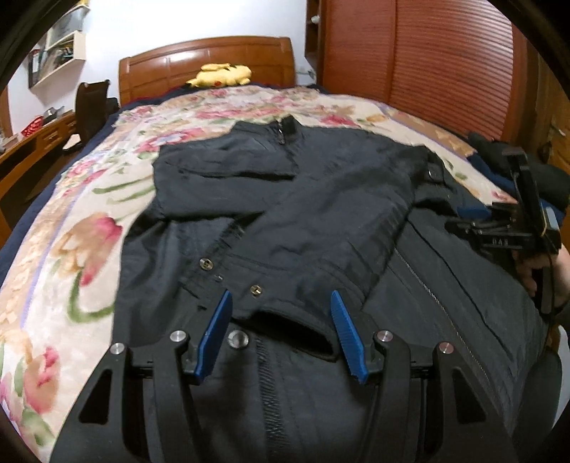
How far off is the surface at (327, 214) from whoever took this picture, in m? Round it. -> Looks like 0.20 m.
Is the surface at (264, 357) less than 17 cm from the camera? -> yes
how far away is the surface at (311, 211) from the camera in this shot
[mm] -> Approximately 200 mm.
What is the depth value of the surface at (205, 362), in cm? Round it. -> The depth is 7 cm.
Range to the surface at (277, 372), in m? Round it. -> 0.11 m or so.
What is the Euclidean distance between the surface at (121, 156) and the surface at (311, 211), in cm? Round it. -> Best guess: 57 cm.
